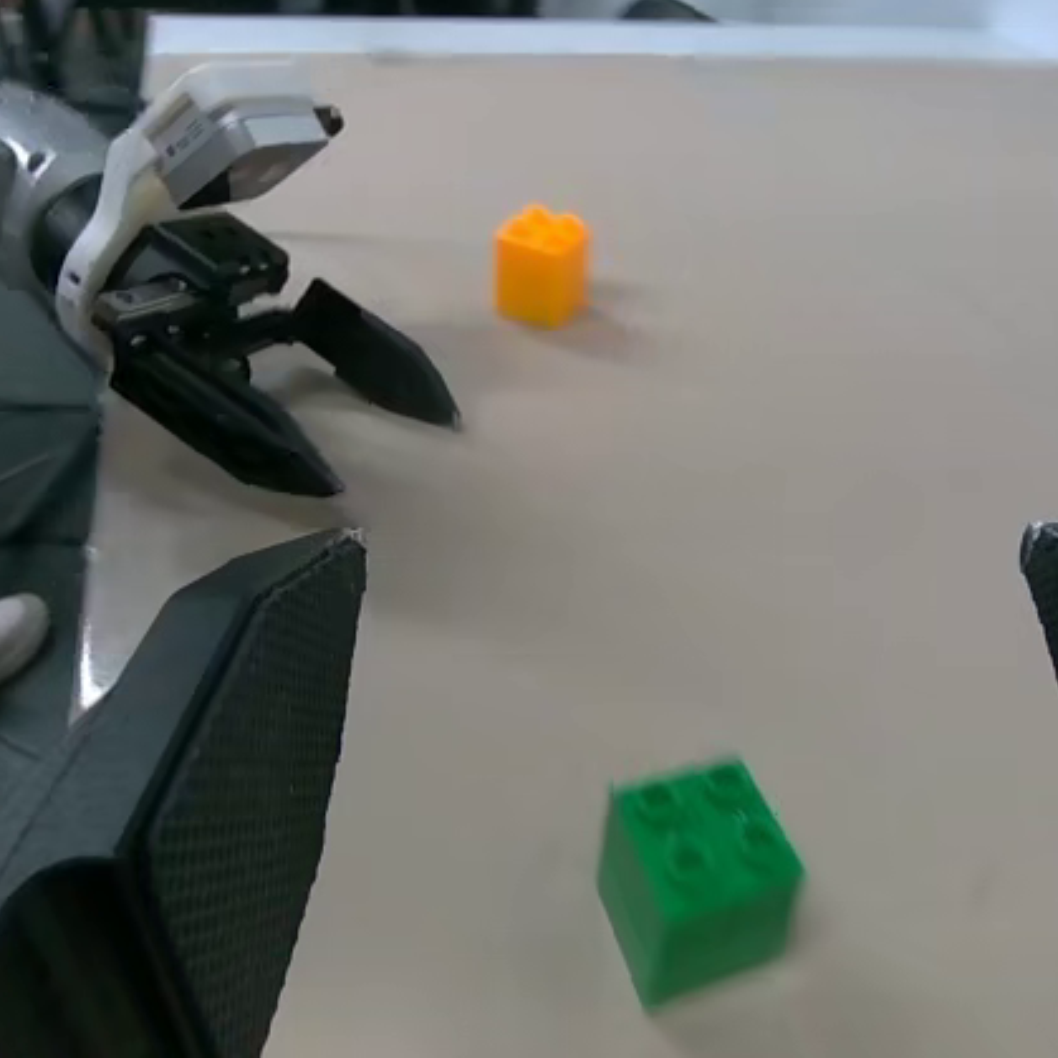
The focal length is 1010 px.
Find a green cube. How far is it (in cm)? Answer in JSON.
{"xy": [700, 874], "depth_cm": 18.6}
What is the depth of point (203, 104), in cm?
29.0
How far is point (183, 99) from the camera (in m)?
0.293
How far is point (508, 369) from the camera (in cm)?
39.6
